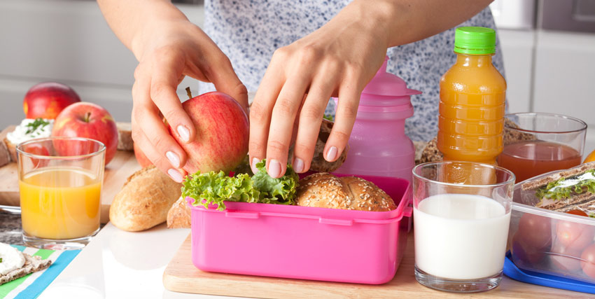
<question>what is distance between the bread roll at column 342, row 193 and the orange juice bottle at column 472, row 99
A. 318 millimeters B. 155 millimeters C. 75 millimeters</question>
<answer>B</answer>
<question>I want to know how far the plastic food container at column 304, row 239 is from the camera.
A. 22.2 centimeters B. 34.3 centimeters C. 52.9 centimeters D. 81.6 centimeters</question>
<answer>D</answer>
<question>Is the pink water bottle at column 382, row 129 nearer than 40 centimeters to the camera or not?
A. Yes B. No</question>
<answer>B</answer>
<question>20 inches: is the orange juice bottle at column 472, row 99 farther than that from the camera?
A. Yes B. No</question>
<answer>A</answer>
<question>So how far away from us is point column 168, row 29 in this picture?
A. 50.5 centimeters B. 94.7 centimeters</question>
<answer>B</answer>
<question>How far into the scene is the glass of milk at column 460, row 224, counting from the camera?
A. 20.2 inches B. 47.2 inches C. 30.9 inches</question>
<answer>C</answer>
